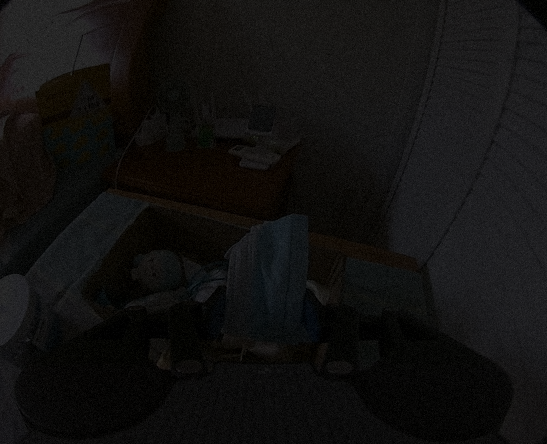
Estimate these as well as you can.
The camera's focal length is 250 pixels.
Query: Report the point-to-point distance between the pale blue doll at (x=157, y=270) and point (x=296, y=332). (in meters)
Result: 0.167
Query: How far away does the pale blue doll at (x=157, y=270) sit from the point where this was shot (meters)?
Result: 0.235
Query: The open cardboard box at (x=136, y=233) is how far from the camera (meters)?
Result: 0.261
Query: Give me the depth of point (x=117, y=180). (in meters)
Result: 0.567
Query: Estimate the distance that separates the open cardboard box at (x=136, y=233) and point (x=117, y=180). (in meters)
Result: 0.410
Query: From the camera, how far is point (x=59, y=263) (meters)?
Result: 0.284
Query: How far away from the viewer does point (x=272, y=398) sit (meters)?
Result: 0.046
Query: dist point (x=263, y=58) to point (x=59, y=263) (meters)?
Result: 0.757
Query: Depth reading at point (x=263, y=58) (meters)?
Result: 0.658
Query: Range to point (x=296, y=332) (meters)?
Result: 0.122
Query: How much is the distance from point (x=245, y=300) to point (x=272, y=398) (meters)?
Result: 0.080
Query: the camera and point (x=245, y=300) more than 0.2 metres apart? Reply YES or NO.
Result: NO
